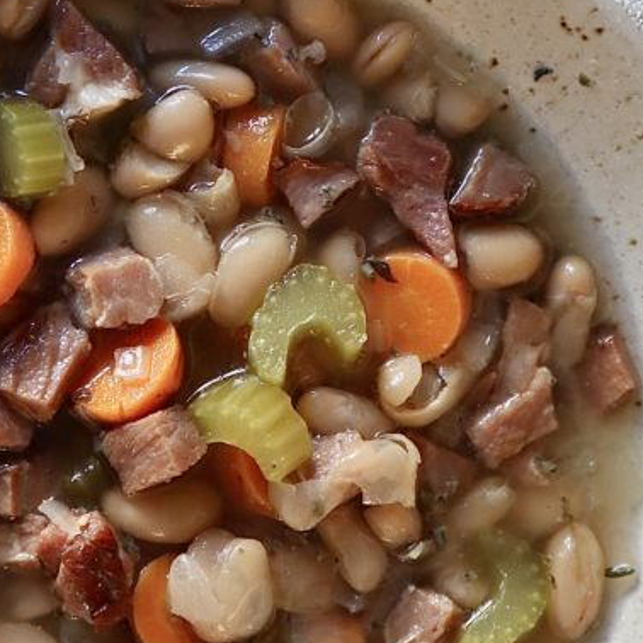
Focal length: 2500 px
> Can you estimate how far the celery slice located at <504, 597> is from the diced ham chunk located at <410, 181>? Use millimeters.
67 mm
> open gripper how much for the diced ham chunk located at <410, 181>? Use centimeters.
1.2 cm
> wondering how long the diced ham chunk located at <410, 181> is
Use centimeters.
2.6 cm
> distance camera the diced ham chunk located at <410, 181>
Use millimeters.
394 mm
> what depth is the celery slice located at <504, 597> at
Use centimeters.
39.3 cm
